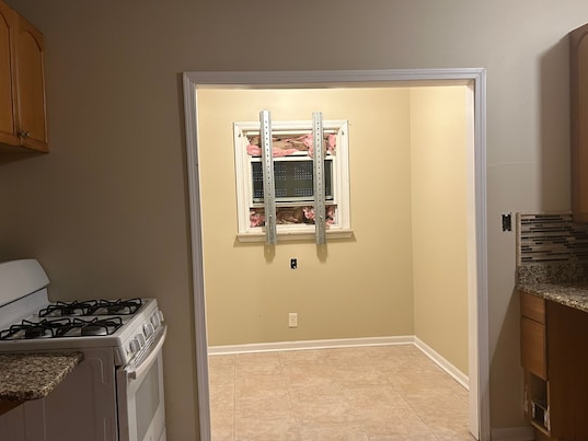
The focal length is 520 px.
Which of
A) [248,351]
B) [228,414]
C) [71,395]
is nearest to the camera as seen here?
[71,395]

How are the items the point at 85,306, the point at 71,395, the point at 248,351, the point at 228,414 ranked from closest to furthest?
the point at 71,395
the point at 85,306
the point at 228,414
the point at 248,351

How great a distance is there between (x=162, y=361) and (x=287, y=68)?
1669 mm

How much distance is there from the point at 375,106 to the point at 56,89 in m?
2.89

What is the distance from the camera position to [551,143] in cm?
287

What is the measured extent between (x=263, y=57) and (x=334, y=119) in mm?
2075

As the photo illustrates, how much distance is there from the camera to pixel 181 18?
2.66 metres

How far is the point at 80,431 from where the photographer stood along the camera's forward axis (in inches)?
76.6

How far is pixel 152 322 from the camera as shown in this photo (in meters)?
2.46

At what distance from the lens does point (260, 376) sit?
4090 millimetres

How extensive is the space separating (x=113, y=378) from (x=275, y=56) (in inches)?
68.5

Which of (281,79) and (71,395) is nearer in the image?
(71,395)

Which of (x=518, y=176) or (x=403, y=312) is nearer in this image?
(x=518, y=176)

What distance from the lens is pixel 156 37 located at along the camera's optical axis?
8.70 ft

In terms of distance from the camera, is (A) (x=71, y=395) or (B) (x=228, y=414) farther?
(B) (x=228, y=414)

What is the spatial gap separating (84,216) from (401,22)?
1942mm

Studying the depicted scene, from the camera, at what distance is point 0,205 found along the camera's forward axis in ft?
8.53

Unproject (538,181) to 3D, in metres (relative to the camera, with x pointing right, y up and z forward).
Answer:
(1.34, 0.22, 2.87)

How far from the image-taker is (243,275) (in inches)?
184

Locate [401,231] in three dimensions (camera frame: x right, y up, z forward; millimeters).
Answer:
(990, -102, 4806)

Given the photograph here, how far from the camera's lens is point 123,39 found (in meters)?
2.64

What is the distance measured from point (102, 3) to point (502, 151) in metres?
2.23

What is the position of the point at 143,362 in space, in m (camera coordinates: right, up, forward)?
(-0.62, -0.59, 2.13)
